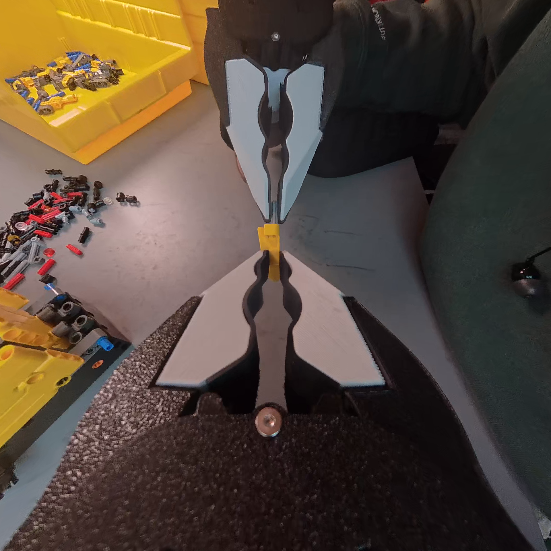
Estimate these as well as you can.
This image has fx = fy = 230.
Of pixel (x=52, y=74) and pixel (x=231, y=221), which lies nearer to the camera?

pixel (x=231, y=221)

distance camera pixel (x=126, y=401)

0.060 m

How far away from the viewer does pixel (x=219, y=223) sit?

0.228 m

Estimate the distance that separates pixel (x=126, y=401) and pixel (x=231, y=221).

0.191 m

What's the distance to pixel (x=47, y=393) from the camera position?

0.125 m

I'd like the distance from the camera to pixel (x=223, y=222).

0.229 m

